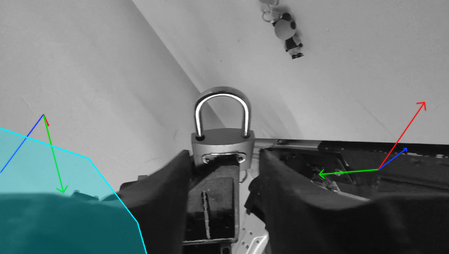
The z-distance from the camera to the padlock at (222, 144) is 5.2 inches.
